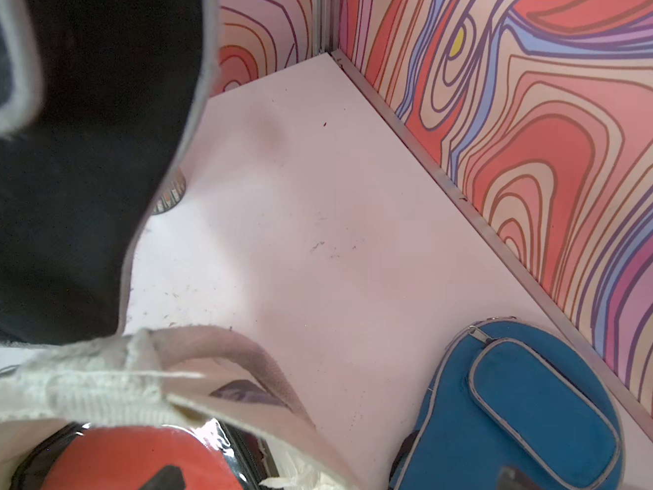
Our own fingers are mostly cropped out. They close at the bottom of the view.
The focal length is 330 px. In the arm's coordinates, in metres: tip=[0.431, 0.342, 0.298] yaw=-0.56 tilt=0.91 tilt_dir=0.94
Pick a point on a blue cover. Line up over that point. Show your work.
Blue cover: at (518, 408)
Spot straight below the gripper: (312, 469)
Error right in the image ≈ 0.209 m
Error up in the image ≈ 0.055 m
Image right, in the arm's axes = (cos(yaw), sin(yaw)) = (cos(-0.56), sin(-0.56)) = (0.847, -0.531)
Image up, in the arm's axes = (-sin(yaw), cos(yaw)) = (0.531, 0.847)
Move = error right × image right + error up × image up = 0.209 × (0.847, -0.531) + 0.055 × (0.531, 0.847) = (0.206, -0.064) m
New position = tip + move = (0.431, 0.342) + (0.206, -0.064) = (0.637, 0.278) m
Length of the move = √(0.206² + (-0.064)²) = 0.216 m
Lined up before the move (within 0.02 m)? 0.216 ≥ 0.02, so no
